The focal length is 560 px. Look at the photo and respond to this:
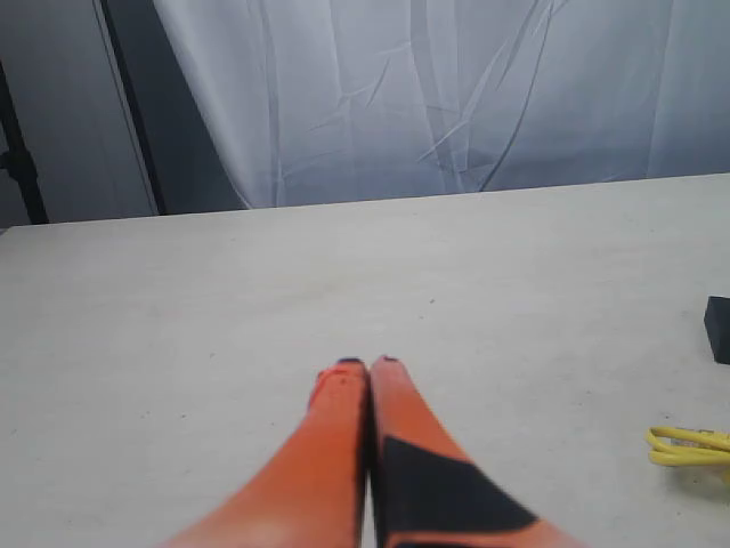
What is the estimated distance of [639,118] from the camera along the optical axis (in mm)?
756

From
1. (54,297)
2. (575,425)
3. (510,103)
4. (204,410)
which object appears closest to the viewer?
(575,425)

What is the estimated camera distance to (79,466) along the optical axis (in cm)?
36.1

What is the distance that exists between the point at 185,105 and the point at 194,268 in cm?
46.7

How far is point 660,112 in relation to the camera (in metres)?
0.753

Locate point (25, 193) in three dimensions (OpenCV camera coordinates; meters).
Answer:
(-0.455, -0.074, 0.766)

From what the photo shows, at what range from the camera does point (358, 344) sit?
1.474ft

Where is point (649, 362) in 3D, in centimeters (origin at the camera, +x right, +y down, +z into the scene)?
(20.4, 8.1, 40.5)

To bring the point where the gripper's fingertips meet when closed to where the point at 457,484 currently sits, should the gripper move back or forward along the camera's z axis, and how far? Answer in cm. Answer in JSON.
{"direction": "back", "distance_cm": 4.8}

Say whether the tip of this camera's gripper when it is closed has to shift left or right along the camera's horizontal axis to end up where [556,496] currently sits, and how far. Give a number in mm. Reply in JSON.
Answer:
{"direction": "right", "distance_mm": 106}

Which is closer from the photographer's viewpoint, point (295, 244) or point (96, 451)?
point (96, 451)

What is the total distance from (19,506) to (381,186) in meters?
0.566

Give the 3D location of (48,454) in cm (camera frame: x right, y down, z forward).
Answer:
(-20.6, 13.5, 37.2)

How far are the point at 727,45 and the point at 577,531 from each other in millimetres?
676

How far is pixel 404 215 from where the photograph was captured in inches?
25.96

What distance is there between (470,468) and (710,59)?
81.8 cm

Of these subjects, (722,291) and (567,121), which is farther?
(567,121)

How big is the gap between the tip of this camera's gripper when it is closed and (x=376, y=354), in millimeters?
321

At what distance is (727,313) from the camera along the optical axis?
41.6 cm

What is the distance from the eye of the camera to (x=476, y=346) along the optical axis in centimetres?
43.5

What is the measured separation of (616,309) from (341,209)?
0.341 metres

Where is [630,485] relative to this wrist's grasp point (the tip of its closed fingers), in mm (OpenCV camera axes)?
(148, 101, 198)

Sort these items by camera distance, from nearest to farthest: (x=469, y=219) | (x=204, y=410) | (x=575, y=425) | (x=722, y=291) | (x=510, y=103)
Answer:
(x=575, y=425), (x=204, y=410), (x=722, y=291), (x=469, y=219), (x=510, y=103)

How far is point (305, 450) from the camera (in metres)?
0.080

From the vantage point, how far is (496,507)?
6.7 centimetres

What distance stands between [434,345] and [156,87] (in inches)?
29.40

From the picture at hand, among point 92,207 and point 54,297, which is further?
point 92,207
